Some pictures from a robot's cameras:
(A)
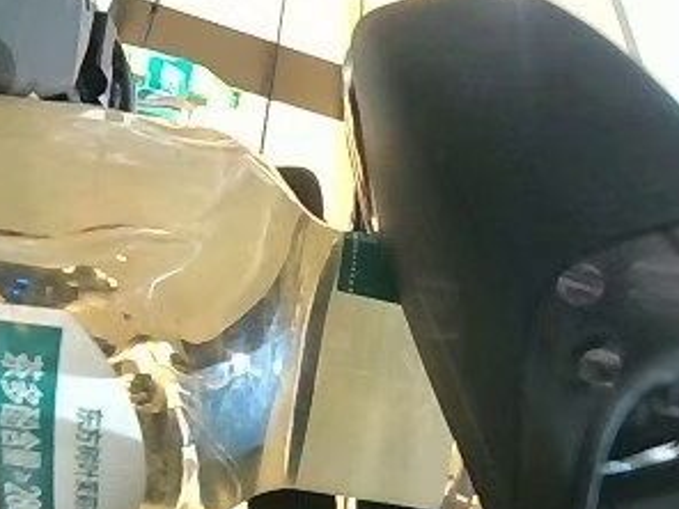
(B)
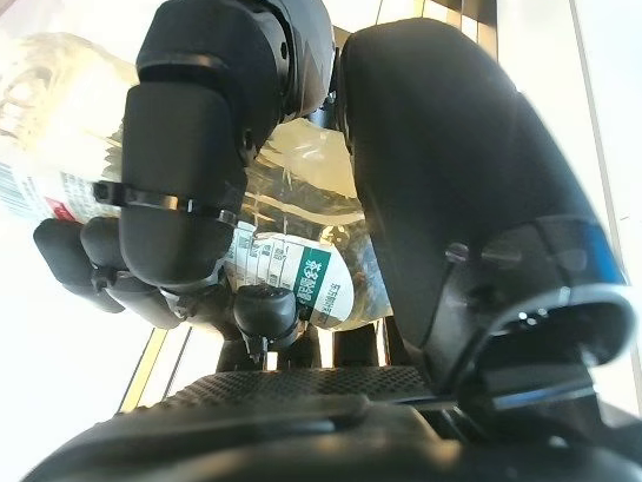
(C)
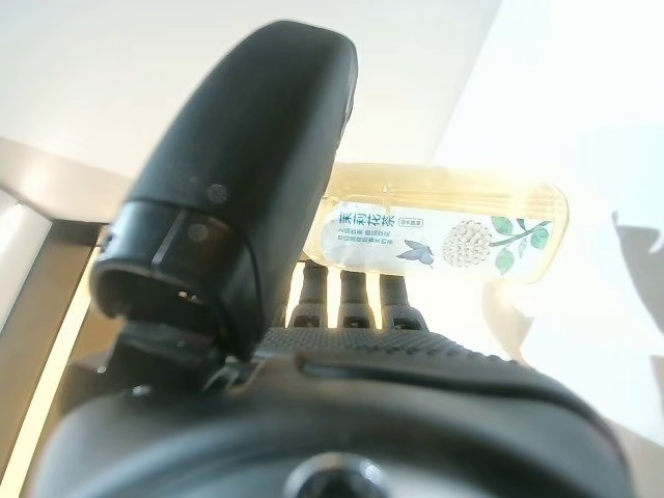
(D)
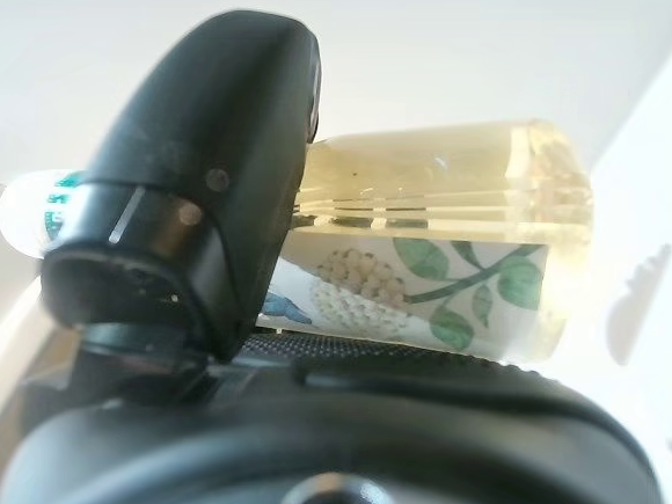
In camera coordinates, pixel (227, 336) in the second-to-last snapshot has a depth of two inches.
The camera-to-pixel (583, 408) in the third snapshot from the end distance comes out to two inches.
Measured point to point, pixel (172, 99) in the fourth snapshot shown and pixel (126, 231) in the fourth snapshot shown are one inch apart.
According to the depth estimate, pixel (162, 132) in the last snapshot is two inches from the camera.
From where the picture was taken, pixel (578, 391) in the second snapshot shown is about two inches away.
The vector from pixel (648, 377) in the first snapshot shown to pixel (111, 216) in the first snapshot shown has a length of two inches.
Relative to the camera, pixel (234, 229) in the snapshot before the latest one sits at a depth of two inches.
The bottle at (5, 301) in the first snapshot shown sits three inches from the camera.
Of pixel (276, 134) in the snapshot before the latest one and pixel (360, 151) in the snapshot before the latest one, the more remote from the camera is pixel (360, 151) in the snapshot before the latest one.
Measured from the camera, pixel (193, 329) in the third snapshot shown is two inches away.
